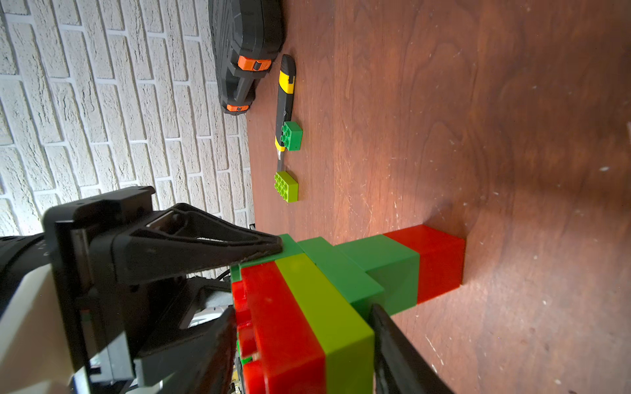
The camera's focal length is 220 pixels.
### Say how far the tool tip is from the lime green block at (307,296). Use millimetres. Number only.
10

